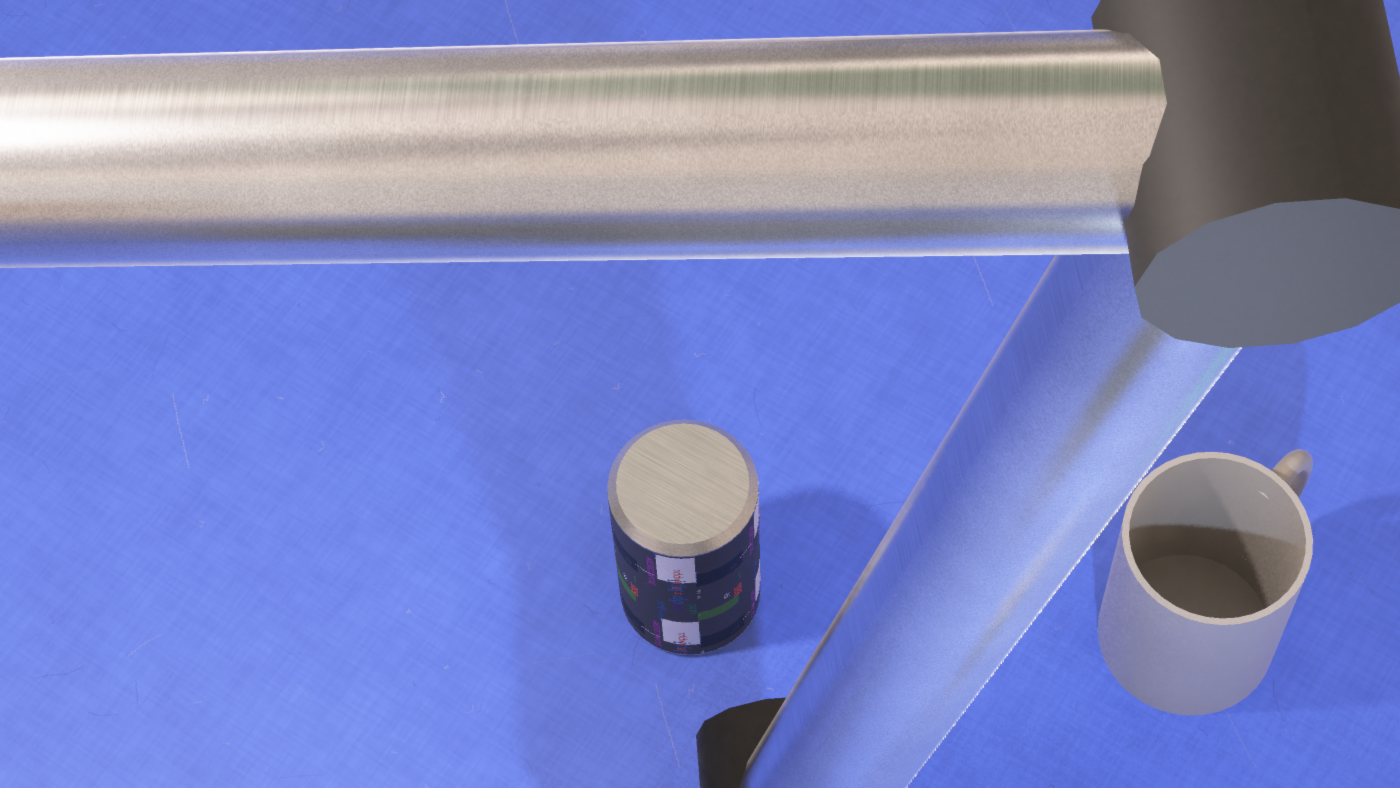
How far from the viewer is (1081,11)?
4.932 ft

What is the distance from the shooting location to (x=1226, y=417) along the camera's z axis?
1394mm

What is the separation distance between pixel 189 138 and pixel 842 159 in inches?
6.59

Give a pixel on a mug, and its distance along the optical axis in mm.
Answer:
(1205, 566), 1354 mm

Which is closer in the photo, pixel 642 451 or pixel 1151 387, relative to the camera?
pixel 1151 387

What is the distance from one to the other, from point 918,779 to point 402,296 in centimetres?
35.7

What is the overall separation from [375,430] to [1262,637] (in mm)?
439

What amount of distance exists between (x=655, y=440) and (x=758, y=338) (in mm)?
174

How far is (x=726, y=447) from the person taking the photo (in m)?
1.257

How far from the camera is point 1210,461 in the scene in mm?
1267

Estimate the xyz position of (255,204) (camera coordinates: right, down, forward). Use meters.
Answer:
(-0.113, -0.048, 0.732)

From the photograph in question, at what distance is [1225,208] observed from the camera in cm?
66.8

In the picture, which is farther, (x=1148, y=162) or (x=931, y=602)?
(x=931, y=602)

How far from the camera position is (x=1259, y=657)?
128.1 centimetres

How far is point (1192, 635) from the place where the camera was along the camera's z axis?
1.243 m

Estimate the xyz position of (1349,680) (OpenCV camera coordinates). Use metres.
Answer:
(0.301, 0.133, 1.330)

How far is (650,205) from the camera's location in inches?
28.16

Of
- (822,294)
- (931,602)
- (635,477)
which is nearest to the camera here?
(931,602)
